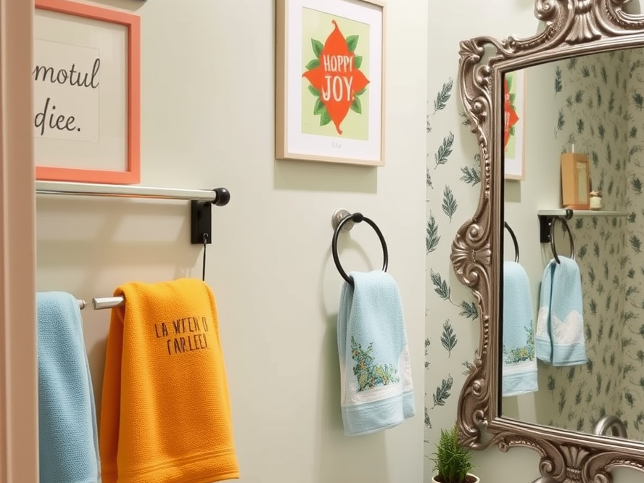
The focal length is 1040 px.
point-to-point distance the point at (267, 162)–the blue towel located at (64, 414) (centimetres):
59
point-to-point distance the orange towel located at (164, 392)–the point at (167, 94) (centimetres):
47
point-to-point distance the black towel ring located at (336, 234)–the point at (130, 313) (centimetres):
48
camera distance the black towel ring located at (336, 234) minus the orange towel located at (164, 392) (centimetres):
32
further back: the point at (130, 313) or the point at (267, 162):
point at (267, 162)
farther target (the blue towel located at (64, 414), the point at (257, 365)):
point at (257, 365)
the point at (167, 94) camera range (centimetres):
163
